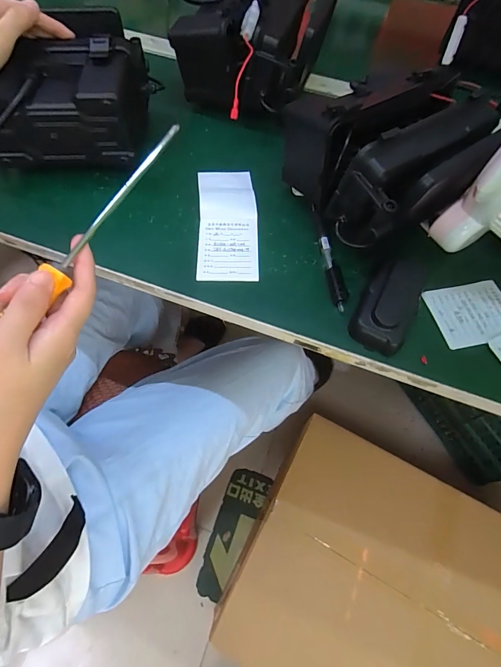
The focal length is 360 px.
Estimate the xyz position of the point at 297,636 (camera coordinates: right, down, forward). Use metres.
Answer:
(0.076, 0.495, 0.610)

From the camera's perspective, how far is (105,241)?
0.39 m

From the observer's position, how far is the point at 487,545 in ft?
2.27

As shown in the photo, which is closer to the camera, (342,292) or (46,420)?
(342,292)

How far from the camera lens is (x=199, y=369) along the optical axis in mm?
535

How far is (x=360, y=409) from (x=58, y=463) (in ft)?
2.84

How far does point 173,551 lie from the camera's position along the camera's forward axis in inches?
31.12

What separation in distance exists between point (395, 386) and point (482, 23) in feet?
2.68

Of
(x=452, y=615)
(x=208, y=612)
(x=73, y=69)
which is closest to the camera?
(x=73, y=69)

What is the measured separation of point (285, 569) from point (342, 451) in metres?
0.24

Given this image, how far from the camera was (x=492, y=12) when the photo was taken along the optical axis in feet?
1.68

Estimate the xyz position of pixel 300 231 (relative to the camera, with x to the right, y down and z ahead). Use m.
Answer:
(0.057, -0.118, 0.411)

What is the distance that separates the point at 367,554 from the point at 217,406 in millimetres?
454

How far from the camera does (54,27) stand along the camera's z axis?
14.61 inches

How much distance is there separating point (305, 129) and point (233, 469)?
83.8 cm

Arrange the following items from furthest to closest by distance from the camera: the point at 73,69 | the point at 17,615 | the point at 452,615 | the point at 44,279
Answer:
the point at 452,615
the point at 73,69
the point at 17,615
the point at 44,279

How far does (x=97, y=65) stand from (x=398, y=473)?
0.82m

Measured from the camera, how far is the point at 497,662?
0.62m

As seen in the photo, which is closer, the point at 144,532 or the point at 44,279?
the point at 44,279

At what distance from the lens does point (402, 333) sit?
0.34 metres

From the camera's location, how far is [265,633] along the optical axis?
24.07 inches

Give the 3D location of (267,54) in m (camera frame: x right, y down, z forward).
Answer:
(0.019, -0.318, 0.399)

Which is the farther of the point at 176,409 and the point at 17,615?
the point at 176,409
